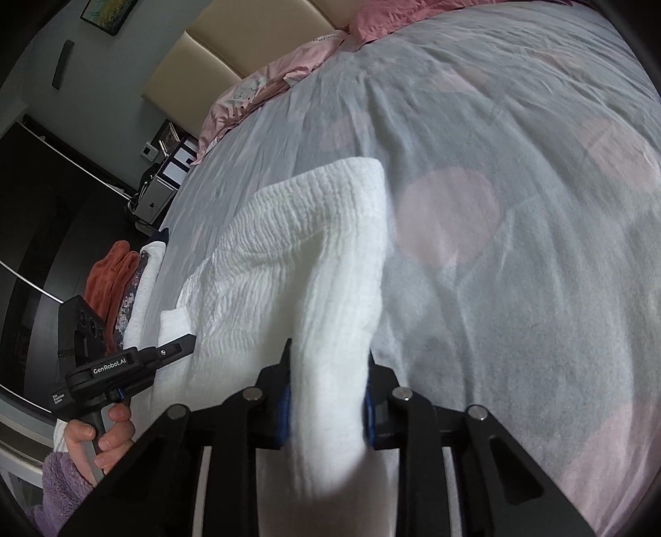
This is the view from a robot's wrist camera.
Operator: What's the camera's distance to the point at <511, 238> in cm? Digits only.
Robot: 10.2
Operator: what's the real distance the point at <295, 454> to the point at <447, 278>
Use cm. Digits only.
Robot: 10.5
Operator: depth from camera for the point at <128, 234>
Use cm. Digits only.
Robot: 136.9
